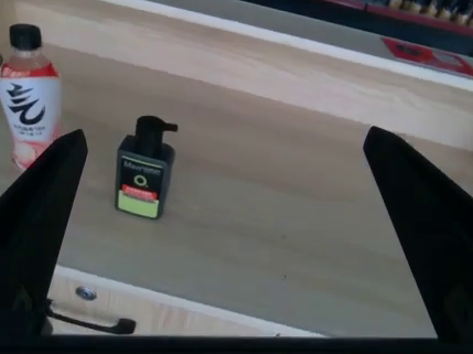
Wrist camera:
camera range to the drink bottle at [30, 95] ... 14.6 inches.
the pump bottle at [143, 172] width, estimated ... 2.5 inches.
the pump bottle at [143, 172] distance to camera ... 16.6 inches.
